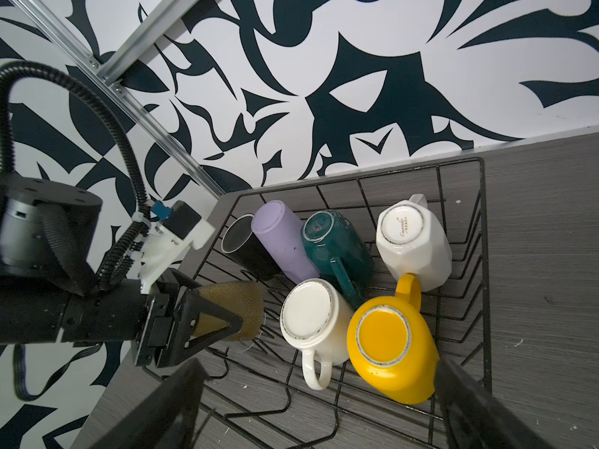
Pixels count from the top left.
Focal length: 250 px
Relative to my gripper, is the teal mug at (337, 251) on the left or the right?
(A) left (B) right

(B) right

Determine the left-right offset of the yellow mug at (389, 340) from the fingertips.
(A) 7 cm to the left (B) 7 cm to the right

(B) 7 cm to the right

Are my fingertips within 40 cm of the lilac tumbler at (277, 225)?
(A) Yes (B) No

(A) Yes

Depth estimate for the teal mug at (337, 251), please.
(A) 107 cm (B) 59 cm (C) 33 cm

(C) 33 cm

Robot, how far are your fingertips from the black mug at (242, 247)?
(A) 19 cm (B) 35 cm (C) 65 cm

(B) 35 cm

How far does the arm still need to advance before the fingertips are even with the yellow mug at (389, 340)?
(A) 5 cm (B) 2 cm (C) 10 cm

(C) 10 cm

